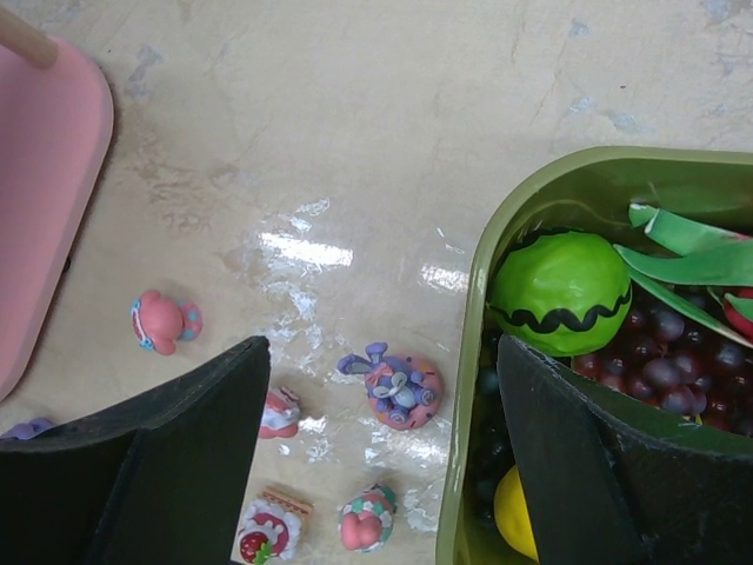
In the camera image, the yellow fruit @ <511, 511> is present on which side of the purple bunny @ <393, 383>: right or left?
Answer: right
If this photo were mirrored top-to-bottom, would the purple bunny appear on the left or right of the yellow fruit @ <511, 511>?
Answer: left
